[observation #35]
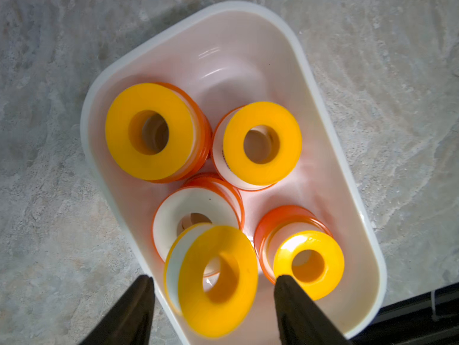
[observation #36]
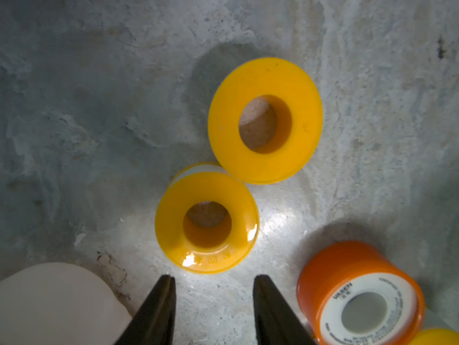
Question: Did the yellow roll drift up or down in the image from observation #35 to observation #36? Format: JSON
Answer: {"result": "down"}

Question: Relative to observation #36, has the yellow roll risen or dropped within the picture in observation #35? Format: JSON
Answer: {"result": "risen"}

